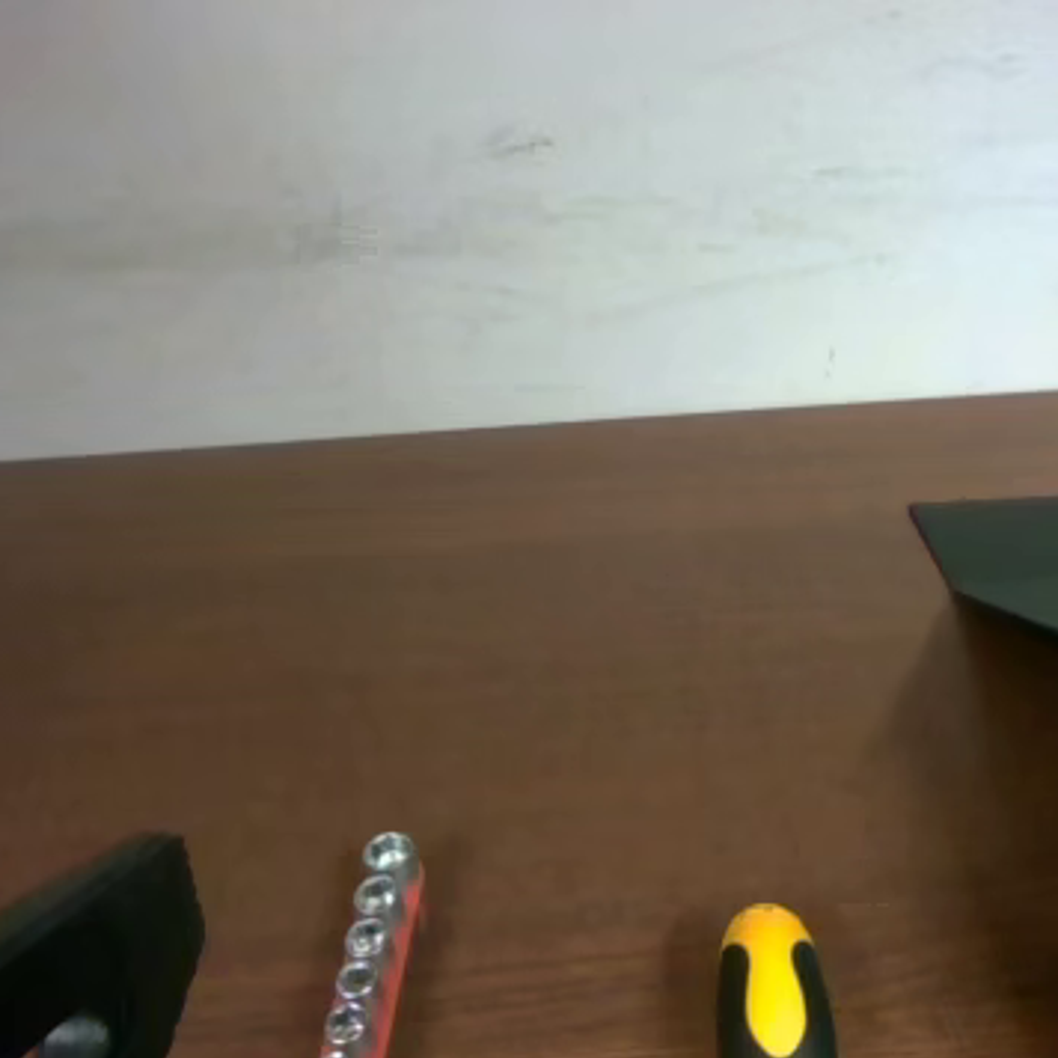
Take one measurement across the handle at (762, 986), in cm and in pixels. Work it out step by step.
Real size ≈ 2.6 cm
Edges: (720, 986), (824, 986)
Size in pixels = 824 - 720 = 104 px
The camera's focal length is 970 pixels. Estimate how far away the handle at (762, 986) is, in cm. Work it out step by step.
Distance = focal length * real size / size in pixels = 970 * 2.6 / 104 = 24.2 cm
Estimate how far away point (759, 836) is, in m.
0.32
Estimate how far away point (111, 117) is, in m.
0.51
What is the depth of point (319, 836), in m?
0.32
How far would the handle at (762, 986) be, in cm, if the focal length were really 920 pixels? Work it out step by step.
Distance = focal length * real size / size in pixels = 920 * 2.6 / 104 = 23.0 cm
